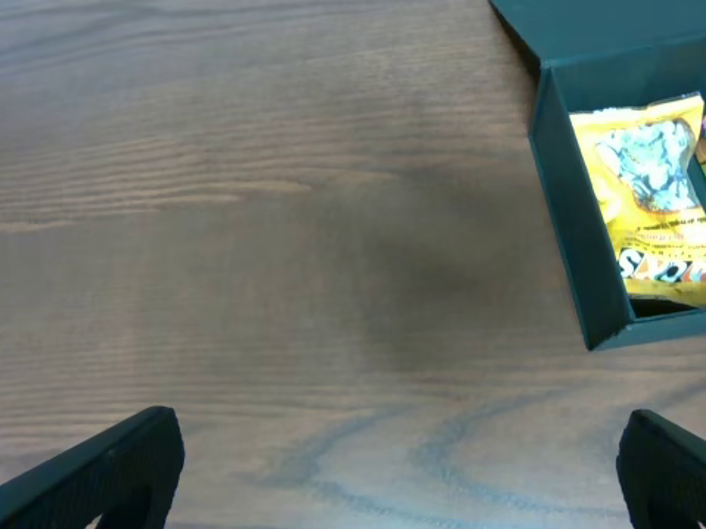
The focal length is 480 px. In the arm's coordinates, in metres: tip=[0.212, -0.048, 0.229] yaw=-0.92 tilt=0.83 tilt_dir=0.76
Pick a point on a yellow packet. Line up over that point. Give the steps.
Yellow packet: pixel (681, 265)
Going straight down, the gripper lands at: (432, 446)
Error right in the image ~ 0.162 m
Error up in the image ~ 0.109 m
Image right, in the arm's axes = (cos(yaw), sin(yaw)) = (cos(-0.92), sin(-0.92)) = (0.606, -0.796)
Image up, in the arm's axes = (-sin(yaw), cos(yaw)) = (0.796, 0.606)
Move = error right * image right + error up * image up = 0.162 * (0.606, -0.796) + 0.109 * (0.796, 0.606) = (0.185, -0.063) m
New position = tip + move = (0.212, -0.048) + (0.185, -0.063) = (0.397, -0.111) m
Length of the move = sqrt(0.185**2 + (-0.063)**2) = 0.195 m
Already lined up (within 0.02 m)? 0.195 >= 0.02, so no
